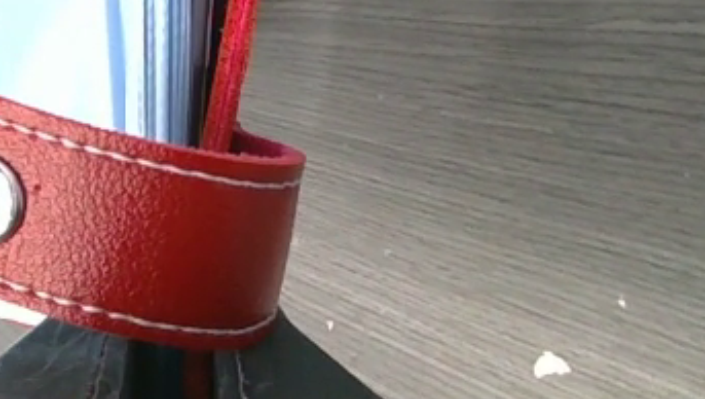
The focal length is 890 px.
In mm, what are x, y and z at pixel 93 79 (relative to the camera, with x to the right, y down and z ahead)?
(-29, -13, 95)

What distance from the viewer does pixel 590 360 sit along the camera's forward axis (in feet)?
0.790

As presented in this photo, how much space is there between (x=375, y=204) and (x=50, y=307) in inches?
8.10

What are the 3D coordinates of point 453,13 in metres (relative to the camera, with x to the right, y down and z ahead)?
(0.029, -0.056, 0.271)

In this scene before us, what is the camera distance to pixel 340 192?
304mm

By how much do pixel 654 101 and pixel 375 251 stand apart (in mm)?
100

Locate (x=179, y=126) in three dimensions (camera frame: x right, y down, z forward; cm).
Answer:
(-2.0, -0.8, 10.1)

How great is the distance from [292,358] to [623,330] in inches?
6.22

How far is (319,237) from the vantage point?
12.20 inches

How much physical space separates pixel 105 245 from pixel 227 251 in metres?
0.013

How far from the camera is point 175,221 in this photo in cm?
8.9

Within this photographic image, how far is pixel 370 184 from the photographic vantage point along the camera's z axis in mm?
294

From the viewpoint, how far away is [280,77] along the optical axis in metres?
0.326

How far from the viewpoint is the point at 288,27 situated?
12.69 inches

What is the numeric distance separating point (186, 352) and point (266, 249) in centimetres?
1.6

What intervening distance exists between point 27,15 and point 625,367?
183 mm

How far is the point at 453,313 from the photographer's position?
271mm

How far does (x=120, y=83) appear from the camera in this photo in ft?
0.314
